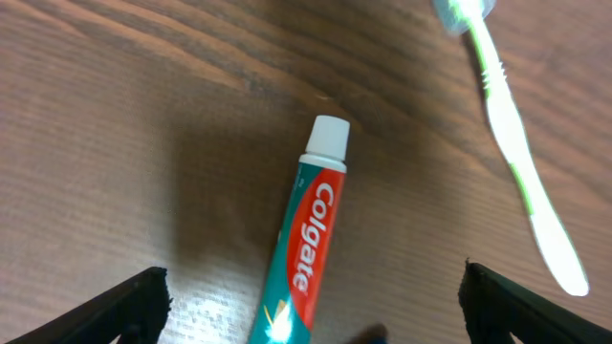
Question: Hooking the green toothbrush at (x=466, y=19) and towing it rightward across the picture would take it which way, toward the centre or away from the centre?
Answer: away from the centre

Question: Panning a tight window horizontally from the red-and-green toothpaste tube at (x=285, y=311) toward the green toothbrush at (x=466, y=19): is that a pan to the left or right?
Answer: right

